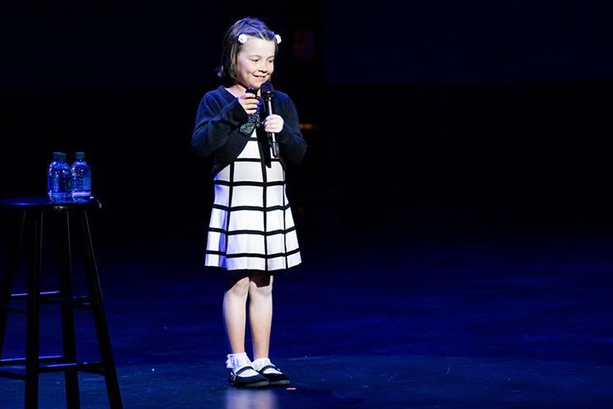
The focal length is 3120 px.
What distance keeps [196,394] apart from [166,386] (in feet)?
0.85

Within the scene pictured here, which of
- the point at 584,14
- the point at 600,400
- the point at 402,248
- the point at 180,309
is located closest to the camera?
the point at 600,400

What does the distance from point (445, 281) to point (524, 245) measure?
2.68 m

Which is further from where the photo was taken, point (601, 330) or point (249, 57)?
point (601, 330)

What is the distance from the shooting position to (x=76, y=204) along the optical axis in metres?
7.49

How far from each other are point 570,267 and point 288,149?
5812 mm

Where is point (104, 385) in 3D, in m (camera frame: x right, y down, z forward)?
(-0.57, 0.51, 8.78)

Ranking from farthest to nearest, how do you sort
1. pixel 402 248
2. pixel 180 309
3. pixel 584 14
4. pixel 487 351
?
1. pixel 584 14
2. pixel 402 248
3. pixel 180 309
4. pixel 487 351

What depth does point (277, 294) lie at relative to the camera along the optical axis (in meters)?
12.8

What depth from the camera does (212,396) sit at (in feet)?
27.8

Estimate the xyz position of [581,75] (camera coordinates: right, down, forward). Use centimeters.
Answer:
(189, -89, 2137)

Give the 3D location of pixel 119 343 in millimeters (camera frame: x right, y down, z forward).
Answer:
(-622, 462, 10397)

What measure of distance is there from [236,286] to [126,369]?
26.0 inches

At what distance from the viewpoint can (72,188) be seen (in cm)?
800

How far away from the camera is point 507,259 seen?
49.2ft

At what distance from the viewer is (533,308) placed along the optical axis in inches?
466

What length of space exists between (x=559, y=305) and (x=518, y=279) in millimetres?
1589

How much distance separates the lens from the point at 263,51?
28.3 feet

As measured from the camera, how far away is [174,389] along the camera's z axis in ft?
28.4

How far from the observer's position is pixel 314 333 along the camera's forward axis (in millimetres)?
10764

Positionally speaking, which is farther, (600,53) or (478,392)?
(600,53)

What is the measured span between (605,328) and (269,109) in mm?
2740

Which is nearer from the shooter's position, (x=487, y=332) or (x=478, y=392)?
(x=478, y=392)
